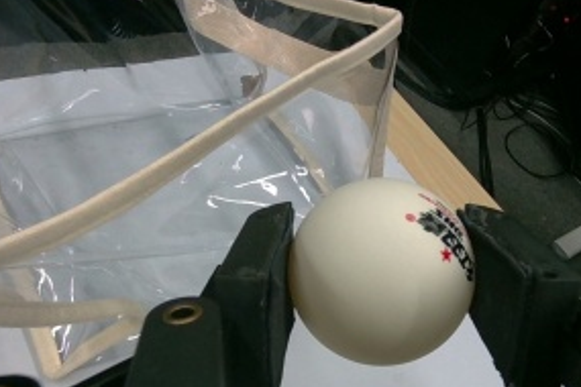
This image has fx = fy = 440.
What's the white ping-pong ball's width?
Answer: 3.5 centimetres
